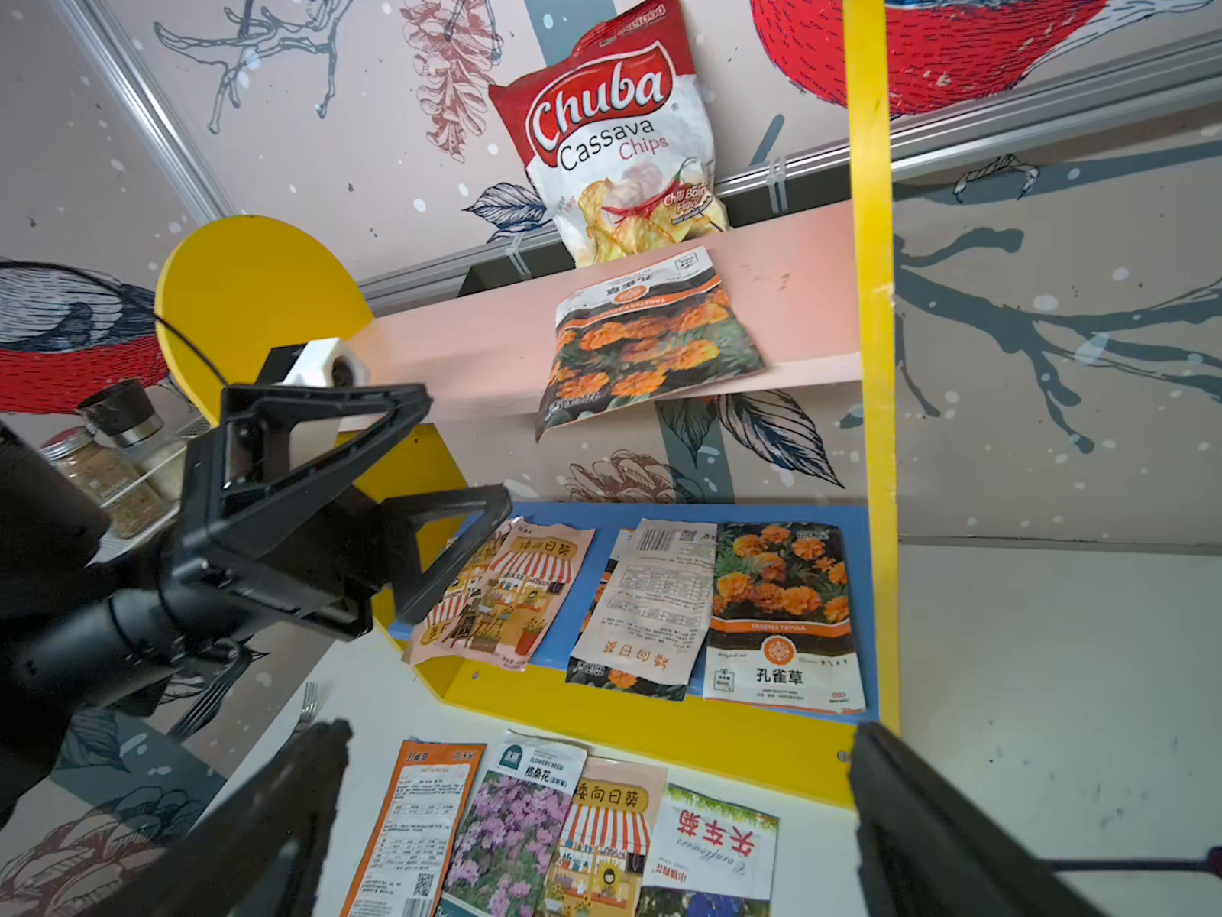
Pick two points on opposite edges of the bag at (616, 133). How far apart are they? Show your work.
Actual span ≈ 16.5 cm
Endpoints: (522, 159), (705, 110)
Span in pixels = √((705 - 522)² + (159 - 110)²) = 189 px
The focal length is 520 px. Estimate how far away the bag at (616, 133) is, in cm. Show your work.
Distance = focal length · actual span / span in pixels = 520 · 16.5 / 189 = 45.4 cm
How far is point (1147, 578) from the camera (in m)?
0.50
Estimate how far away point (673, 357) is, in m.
0.25
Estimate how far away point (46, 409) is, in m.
0.59
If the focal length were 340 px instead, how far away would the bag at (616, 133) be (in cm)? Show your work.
Distance = focal length · actual span / span in pixels = 340 · 16.5 / 189 = 29.7 cm
